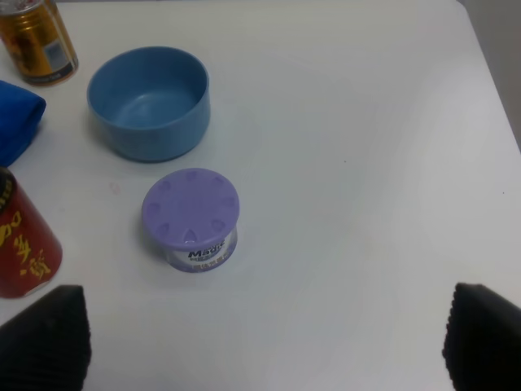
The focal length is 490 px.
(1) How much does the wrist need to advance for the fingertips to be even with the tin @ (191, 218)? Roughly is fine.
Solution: 25cm.
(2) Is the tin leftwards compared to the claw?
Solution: Yes.
